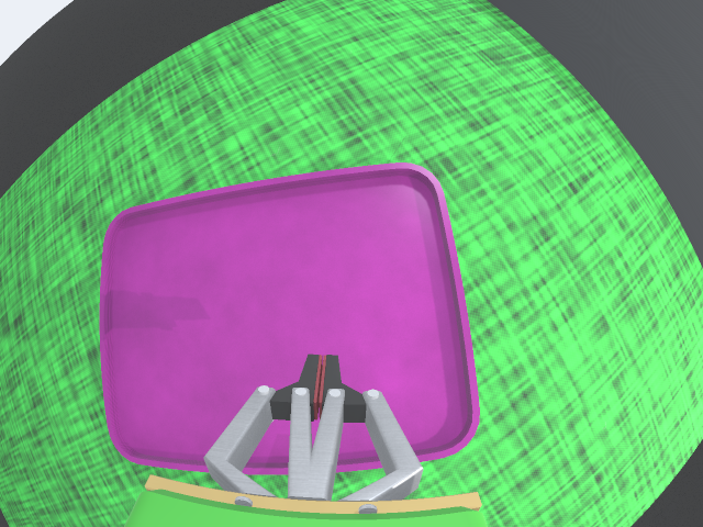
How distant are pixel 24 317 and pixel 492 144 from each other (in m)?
0.481

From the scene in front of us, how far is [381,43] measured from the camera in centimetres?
28.3

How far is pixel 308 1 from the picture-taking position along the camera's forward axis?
1.007 ft

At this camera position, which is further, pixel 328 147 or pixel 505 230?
pixel 328 147

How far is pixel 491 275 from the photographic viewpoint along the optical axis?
0.224 m

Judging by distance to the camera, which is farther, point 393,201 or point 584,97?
point 584,97

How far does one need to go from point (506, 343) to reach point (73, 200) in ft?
1.348

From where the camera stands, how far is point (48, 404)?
0.207 meters

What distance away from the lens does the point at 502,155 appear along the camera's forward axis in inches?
9.75

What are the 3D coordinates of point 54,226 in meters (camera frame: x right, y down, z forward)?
(-0.306, -0.038, 0.250)

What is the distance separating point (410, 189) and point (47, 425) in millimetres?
396

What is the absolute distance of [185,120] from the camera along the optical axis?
268mm

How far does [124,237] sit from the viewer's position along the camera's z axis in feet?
0.783

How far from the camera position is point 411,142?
25.2 cm

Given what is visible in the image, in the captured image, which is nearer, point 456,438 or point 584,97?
point 456,438

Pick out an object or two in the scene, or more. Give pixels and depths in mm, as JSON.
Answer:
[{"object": "tray", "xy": [281, 300], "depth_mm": 222}]

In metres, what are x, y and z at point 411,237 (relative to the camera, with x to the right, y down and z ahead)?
(0.041, -0.018, 0.230)

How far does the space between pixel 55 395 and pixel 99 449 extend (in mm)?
71
